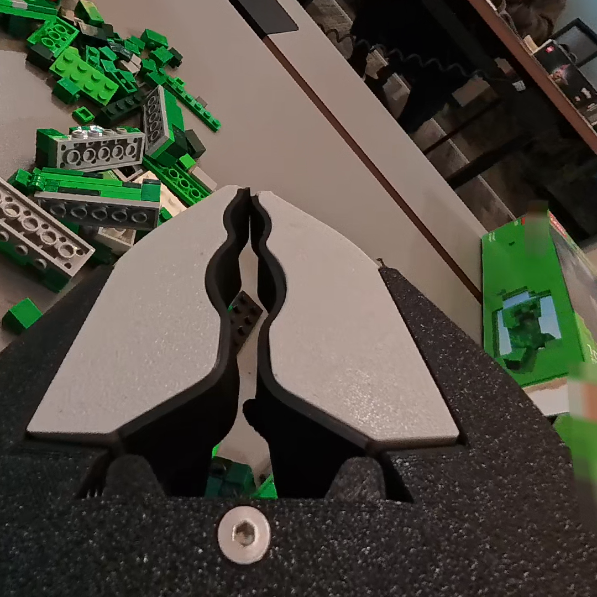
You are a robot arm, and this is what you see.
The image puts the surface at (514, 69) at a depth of 145 cm.
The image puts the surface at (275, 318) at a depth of 8 cm.
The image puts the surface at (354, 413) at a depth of 7 cm.
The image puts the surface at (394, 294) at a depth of 9 cm.
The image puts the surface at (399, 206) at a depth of 44 cm.
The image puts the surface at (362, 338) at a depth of 8 cm.
